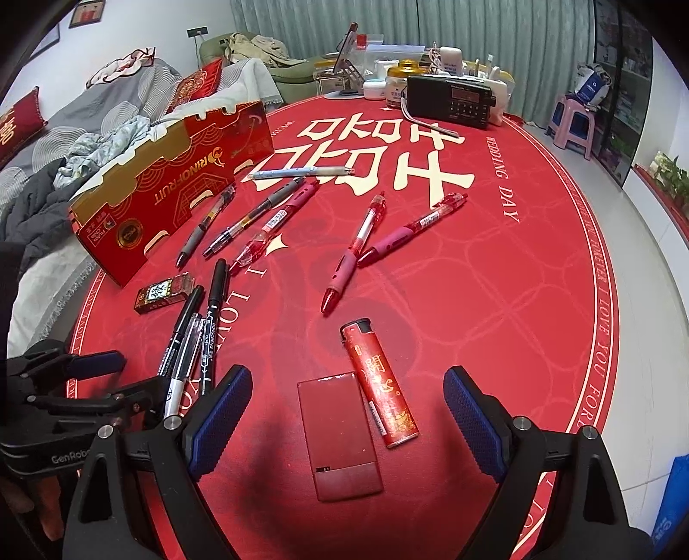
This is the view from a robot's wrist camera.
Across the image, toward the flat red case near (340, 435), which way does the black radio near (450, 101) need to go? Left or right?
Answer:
left
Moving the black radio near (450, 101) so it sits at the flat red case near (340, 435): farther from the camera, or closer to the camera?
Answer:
closer
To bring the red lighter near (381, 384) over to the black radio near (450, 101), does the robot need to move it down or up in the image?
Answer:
up
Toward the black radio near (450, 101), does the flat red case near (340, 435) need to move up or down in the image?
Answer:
up
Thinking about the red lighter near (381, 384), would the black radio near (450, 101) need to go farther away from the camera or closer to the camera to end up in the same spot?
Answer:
closer
